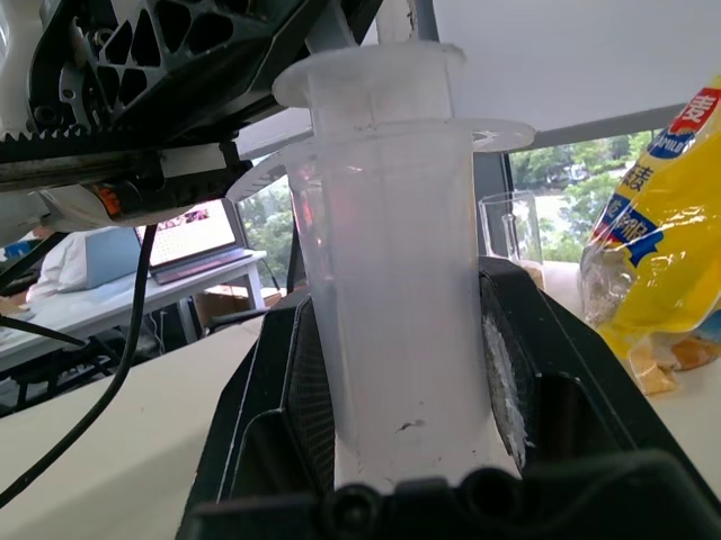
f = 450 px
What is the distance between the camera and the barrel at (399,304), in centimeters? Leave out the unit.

7.8

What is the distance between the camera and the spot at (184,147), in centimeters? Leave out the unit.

11.5

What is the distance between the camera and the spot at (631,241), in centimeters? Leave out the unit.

28.0

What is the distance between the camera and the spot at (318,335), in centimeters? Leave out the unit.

8.7

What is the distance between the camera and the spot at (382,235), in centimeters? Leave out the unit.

7.5

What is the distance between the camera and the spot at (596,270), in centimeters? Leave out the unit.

30.1

